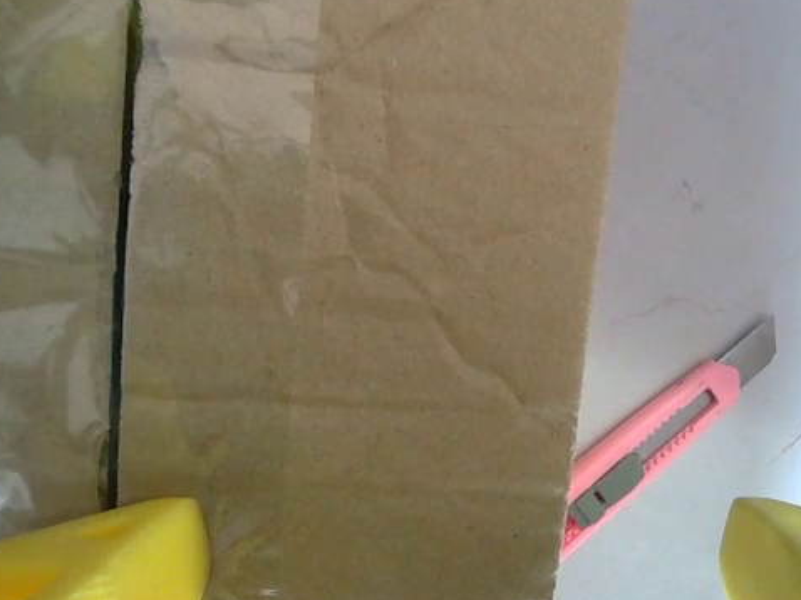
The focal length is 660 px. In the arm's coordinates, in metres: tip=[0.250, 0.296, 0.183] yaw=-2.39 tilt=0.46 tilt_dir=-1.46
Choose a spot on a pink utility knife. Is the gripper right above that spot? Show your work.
Pink utility knife: pixel (656, 433)
Spot straight below the gripper: (460, 528)
Offset right in the picture ≈ 0.141 m
Offset up in the picture ≈ -0.047 m (measured in the arm's xy plane; from this camera angle, the point appears above the landing spot)
Picture right, in the arm's axes = (cos(yaw), sin(yaw)) = (cos(-2.39), sin(-2.39)) = (-0.731, -0.683)
Picture up, in the arm's axes = (-sin(yaw), cos(yaw)) = (0.683, -0.731)
Move = offset right × picture right + offset up × picture up = 0.141 × (-0.731, -0.683) + (-0.047) × (0.683, -0.731) = (-0.135, -0.062) m
Target = tip + move = (0.250, 0.296) + (-0.135, -0.062) = (0.115, 0.234) m
Distance to move = √((-0.135)² + (-0.062)²) = 0.149 m
Lined up (within 0.02 m)? 0.149 ≥ 0.02, so no
